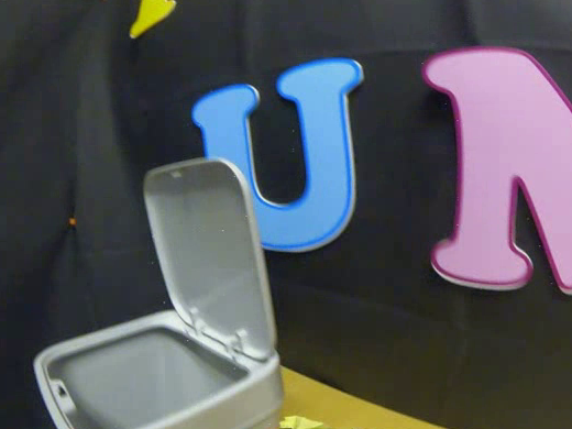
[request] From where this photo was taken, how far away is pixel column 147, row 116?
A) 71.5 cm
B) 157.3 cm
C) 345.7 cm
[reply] A) 71.5 cm
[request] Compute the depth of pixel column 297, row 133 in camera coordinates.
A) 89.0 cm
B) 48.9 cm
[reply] B) 48.9 cm
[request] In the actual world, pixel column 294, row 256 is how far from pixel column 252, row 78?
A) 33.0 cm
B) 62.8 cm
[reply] A) 33.0 cm
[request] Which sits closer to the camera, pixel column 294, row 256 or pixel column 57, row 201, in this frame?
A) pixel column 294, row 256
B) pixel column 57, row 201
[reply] A) pixel column 294, row 256
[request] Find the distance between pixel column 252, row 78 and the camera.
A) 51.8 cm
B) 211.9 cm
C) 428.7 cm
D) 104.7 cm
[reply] A) 51.8 cm
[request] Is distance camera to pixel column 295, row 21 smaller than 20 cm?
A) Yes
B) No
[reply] B) No
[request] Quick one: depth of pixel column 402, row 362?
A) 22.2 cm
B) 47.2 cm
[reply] B) 47.2 cm
